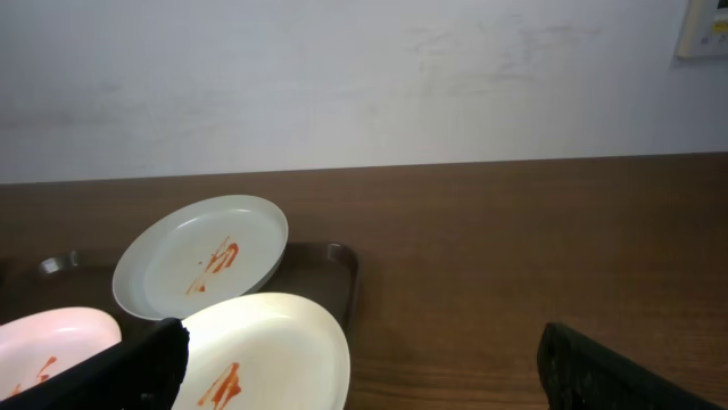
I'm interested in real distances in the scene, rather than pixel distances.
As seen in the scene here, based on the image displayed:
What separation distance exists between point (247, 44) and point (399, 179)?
0.314 metres

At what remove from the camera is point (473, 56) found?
53.2 centimetres

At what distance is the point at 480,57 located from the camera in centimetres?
53.0

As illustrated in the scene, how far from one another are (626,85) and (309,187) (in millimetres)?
487

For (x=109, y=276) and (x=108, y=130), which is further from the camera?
(x=108, y=130)

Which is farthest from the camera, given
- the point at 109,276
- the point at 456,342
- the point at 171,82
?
the point at 171,82

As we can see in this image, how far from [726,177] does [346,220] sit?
50.1 cm

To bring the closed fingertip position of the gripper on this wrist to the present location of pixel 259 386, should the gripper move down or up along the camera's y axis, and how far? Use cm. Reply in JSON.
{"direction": "down", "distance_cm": 9.8}

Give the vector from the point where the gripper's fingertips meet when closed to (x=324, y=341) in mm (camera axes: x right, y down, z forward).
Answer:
(-27, 70, 186)

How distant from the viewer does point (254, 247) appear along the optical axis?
1.365 ft

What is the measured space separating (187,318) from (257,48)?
0.421 m

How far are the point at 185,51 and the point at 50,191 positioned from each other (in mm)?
406

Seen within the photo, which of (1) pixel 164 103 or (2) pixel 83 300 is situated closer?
(2) pixel 83 300

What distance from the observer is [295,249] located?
16.61 inches

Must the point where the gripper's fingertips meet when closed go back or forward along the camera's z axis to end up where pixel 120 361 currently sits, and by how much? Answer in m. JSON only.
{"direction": "back", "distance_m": 0.025}

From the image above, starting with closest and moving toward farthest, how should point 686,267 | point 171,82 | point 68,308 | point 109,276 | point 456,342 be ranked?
1. point 456,342
2. point 686,267
3. point 68,308
4. point 109,276
5. point 171,82

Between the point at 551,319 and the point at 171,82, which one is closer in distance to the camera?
the point at 551,319

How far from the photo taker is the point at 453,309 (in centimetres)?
32.9

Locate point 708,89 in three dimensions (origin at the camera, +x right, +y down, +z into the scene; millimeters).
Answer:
(485, -159, 511)

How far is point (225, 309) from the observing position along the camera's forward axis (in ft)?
1.050

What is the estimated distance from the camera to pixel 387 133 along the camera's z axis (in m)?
0.607

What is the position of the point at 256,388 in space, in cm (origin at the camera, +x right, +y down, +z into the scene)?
(-7.6, 13.4, 26.6)

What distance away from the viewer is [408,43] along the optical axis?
535 millimetres

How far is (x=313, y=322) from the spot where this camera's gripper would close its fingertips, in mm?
212

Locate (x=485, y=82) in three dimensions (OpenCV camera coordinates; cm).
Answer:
(18.5, -18.0, 54.7)

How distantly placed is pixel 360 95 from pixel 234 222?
0.278 meters

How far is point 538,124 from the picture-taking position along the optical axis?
56.6 cm
